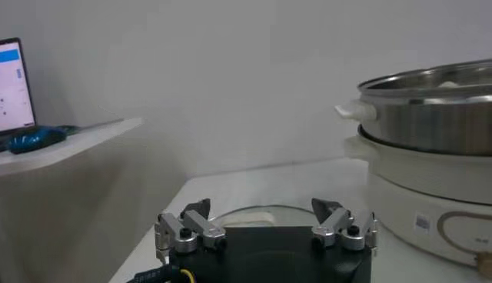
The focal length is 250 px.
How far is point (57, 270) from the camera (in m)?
0.923
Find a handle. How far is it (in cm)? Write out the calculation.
Position in the image: (359, 111)
Edges: (336, 110), (376, 110)
Size in the image = 376 - 336 = 40 px
Real size ≈ 5.7 cm
Depth = focal length × real size / size in the image = 250 × 5.7 / 40 = 35.6 cm
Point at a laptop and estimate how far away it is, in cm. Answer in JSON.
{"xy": [18, 118], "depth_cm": 65.7}
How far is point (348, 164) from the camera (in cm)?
65.0
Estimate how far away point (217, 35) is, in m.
0.659
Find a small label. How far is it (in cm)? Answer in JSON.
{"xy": [423, 222], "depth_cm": 31.7}
